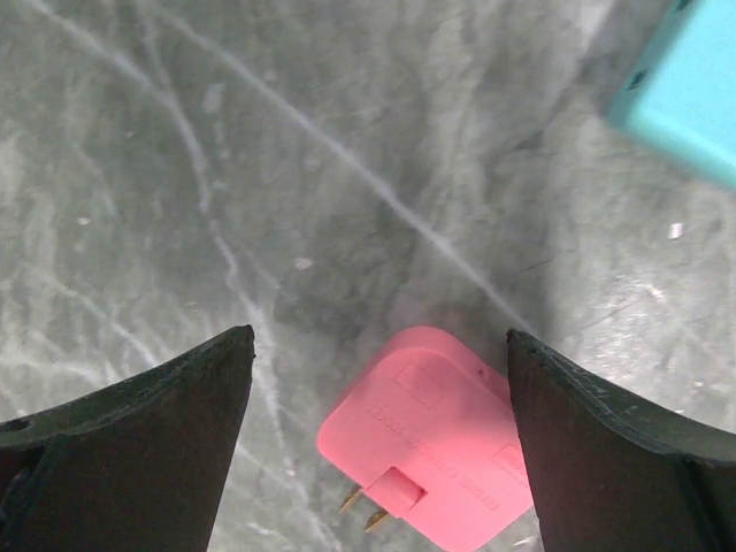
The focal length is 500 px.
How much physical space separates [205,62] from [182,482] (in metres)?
0.112

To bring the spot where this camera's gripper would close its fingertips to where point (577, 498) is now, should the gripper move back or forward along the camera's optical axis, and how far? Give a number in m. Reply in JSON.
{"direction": "back", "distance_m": 0.062}

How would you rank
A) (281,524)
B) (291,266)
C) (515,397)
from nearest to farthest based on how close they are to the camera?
(515,397) < (291,266) < (281,524)

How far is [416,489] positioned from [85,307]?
128mm

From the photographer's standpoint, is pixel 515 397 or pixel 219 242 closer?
pixel 515 397

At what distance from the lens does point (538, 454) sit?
0.367 feet

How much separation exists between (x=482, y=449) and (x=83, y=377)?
0.476 feet

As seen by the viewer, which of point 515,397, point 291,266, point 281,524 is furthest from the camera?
point 281,524

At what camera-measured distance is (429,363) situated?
0.136m

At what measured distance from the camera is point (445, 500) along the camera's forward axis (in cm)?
14.9

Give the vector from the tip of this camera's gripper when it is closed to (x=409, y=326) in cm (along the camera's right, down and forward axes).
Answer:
(1.0, -0.3, 0.6)

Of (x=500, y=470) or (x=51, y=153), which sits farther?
(x=51, y=153)

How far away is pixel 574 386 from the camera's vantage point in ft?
0.309

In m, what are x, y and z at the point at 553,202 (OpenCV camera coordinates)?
(0.052, -0.020, 0.136)

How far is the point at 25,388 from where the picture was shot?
19.4 centimetres

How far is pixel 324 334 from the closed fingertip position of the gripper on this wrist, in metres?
0.021

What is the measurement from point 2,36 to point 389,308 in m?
0.142

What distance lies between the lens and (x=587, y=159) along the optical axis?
0.131 m

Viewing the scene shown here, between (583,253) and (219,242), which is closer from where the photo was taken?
(583,253)

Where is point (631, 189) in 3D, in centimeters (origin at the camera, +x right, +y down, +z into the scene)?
(7.2, -2.4, 13.1)

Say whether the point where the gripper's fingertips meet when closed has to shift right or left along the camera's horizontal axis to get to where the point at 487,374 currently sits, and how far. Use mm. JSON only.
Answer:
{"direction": "right", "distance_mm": 31}

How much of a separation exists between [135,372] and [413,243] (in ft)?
0.366

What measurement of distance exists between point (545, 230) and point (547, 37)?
51mm

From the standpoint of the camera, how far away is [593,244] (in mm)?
137

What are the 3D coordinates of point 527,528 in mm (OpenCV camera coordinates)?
(56, 88, 169)

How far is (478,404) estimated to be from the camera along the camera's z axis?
137 mm

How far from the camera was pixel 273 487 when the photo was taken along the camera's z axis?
18.5cm
